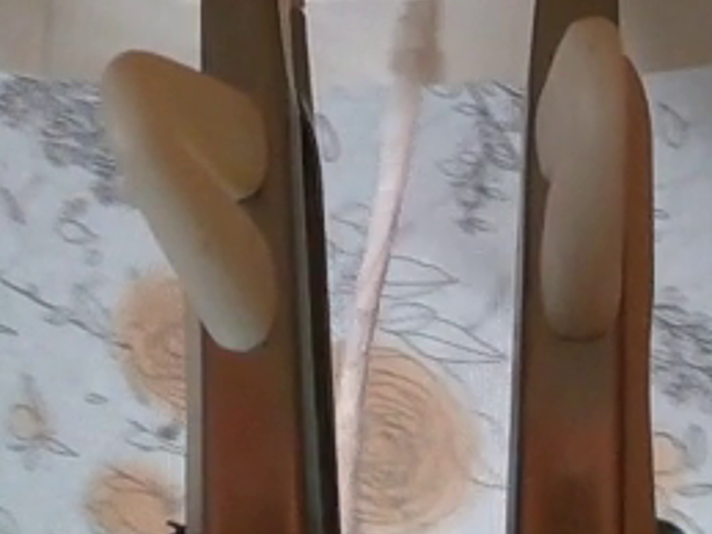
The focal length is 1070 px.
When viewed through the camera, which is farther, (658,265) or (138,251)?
(138,251)

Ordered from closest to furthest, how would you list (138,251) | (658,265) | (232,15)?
(232,15), (658,265), (138,251)

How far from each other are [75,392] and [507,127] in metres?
0.105

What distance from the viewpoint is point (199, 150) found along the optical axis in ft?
0.265

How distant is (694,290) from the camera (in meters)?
0.186

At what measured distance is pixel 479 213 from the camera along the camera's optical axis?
0.195 metres

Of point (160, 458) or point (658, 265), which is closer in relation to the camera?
point (658, 265)

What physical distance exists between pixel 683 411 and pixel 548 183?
121 mm

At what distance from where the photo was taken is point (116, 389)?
22.3cm

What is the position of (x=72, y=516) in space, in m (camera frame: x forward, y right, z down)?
(0.231, -0.060, 0.053)

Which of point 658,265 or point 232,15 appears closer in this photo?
point 232,15

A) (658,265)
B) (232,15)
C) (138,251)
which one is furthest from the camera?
(138,251)

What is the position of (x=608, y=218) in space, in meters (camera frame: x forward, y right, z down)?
(0.080, 0.019, -0.004)

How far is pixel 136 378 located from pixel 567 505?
0.511 ft

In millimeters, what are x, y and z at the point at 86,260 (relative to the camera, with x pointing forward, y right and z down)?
(220, -55, -2)

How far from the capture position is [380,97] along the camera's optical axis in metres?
0.197

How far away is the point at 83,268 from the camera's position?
221 millimetres

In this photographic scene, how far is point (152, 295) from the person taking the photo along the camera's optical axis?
0.712ft

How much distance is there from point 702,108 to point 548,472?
0.119m

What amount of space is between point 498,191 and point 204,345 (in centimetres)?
11.8

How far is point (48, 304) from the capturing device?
224 millimetres

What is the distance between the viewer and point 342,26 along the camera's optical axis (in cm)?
19.7
